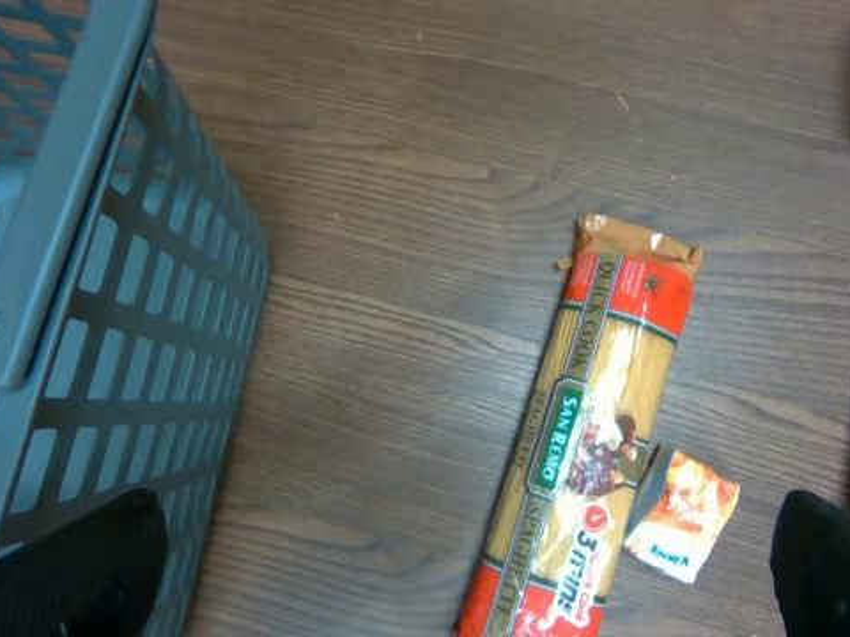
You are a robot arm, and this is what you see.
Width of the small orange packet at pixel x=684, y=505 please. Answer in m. 0.056 m
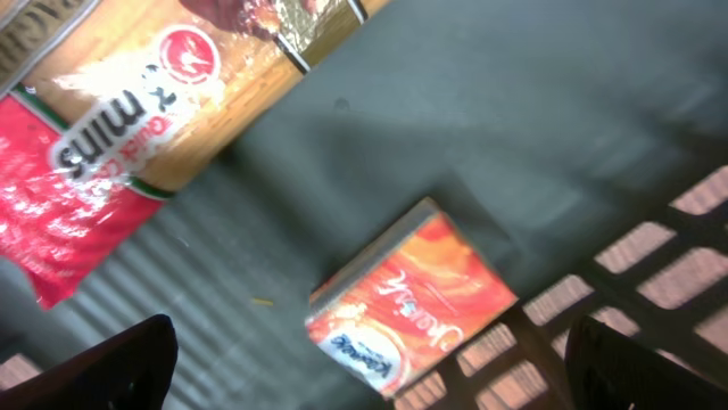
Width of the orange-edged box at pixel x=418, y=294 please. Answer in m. 0.075 m
